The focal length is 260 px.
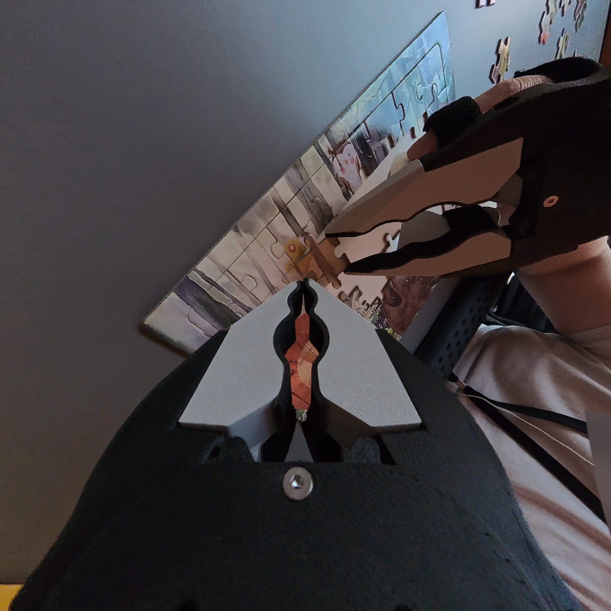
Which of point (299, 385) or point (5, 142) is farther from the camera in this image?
point (299, 385)

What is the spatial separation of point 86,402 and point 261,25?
0.19m

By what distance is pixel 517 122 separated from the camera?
0.11m

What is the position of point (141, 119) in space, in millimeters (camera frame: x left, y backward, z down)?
(66, -104, -75)

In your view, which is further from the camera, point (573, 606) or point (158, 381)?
point (158, 381)

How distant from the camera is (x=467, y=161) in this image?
4.78 inches

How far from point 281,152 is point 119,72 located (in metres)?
0.07

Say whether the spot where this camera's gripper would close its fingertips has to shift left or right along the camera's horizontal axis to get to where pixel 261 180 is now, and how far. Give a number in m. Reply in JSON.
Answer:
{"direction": "left", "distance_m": 0.024}

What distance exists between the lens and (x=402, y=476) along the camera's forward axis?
51 millimetres

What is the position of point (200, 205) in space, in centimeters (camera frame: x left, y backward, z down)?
(5.2, -12.6, -4.9)

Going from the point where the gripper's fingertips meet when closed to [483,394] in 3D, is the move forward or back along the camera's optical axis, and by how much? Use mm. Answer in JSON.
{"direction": "forward", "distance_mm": 236}

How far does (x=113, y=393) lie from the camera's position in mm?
125

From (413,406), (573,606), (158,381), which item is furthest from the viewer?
(158,381)

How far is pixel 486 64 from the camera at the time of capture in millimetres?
243

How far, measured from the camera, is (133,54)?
0.10 m

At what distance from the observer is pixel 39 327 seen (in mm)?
102

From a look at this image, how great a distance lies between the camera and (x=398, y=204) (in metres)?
0.14

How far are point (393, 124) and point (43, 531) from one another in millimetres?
316

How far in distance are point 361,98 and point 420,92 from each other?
68mm

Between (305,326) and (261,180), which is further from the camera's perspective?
(305,326)

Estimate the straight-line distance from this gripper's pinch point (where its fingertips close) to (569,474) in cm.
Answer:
41.4

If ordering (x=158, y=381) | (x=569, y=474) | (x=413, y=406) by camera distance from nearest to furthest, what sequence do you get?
(x=413, y=406) → (x=158, y=381) → (x=569, y=474)

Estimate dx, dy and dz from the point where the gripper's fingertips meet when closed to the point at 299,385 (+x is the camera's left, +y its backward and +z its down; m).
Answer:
(0.004, -0.054, 0.079)

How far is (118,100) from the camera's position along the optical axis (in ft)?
0.32

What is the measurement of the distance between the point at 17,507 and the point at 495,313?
2093mm

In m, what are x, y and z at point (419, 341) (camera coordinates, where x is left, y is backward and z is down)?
(-0.145, -0.326, 0.046)

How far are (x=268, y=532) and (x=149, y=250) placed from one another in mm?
118
